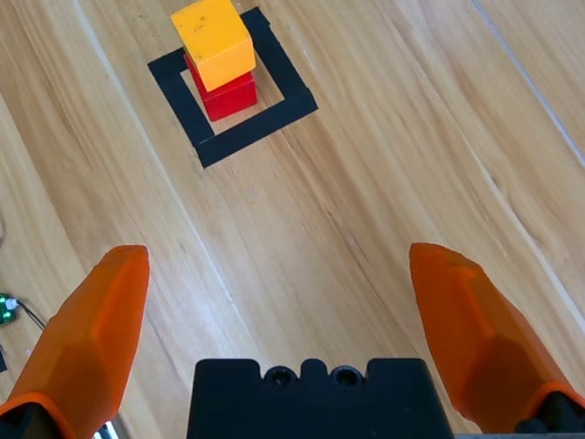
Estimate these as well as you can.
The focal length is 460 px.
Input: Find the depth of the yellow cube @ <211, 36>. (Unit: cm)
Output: 28.8 cm.
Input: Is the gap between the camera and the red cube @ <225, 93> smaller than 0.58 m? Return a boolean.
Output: True
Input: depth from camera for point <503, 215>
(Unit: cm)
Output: 35.3 cm.
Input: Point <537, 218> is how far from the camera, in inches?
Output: 13.9 in.
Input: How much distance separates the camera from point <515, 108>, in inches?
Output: 14.5 in.
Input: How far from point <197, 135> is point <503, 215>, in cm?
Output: 24.2 cm.
